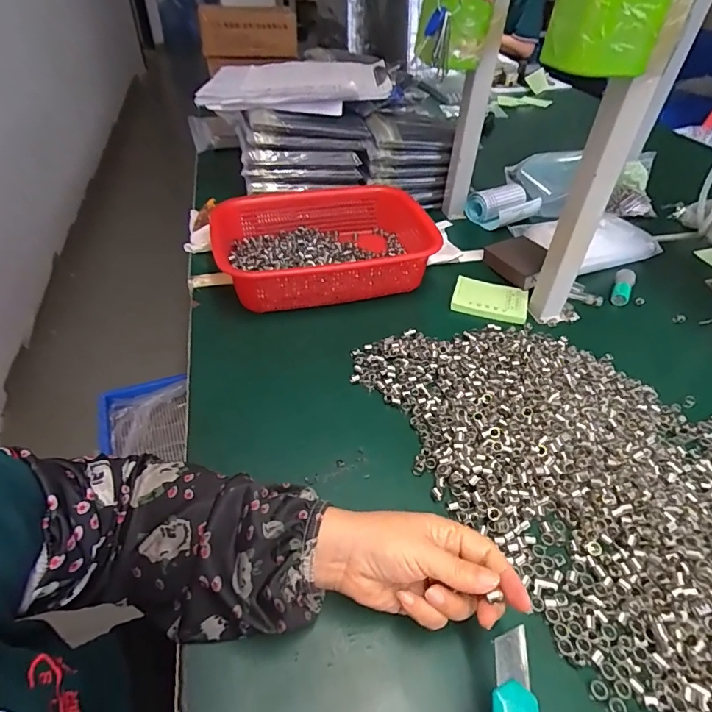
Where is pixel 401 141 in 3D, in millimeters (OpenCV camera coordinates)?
(73, -343, 727)

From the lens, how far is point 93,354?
2.130 metres

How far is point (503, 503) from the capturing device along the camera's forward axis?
384 millimetres

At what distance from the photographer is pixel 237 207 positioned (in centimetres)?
66.0

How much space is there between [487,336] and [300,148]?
42.7 cm

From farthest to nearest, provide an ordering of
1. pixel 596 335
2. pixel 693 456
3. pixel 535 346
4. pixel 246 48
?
pixel 246 48, pixel 596 335, pixel 535 346, pixel 693 456

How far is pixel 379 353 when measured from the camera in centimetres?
52.4

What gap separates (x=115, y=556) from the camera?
0.312m

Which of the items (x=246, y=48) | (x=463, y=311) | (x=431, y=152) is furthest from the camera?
(x=246, y=48)

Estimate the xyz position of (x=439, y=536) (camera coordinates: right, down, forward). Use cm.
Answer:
(5.7, 12.3, 30.9)

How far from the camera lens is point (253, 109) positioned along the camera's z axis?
704mm

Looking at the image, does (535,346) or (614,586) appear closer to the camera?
(614,586)

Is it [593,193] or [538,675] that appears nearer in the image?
[538,675]

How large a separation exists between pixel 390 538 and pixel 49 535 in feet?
0.680

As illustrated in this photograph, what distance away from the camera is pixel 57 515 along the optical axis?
0.877 ft

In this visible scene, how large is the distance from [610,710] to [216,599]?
26.2 centimetres

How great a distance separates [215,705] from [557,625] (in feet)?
0.782

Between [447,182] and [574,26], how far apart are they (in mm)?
428

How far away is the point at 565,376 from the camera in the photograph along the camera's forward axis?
1.606 ft

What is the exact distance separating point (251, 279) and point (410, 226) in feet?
1.029

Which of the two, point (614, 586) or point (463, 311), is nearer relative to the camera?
point (614, 586)

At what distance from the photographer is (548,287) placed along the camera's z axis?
576 millimetres

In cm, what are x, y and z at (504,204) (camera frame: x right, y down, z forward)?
(25.8, -26.1, 78.4)
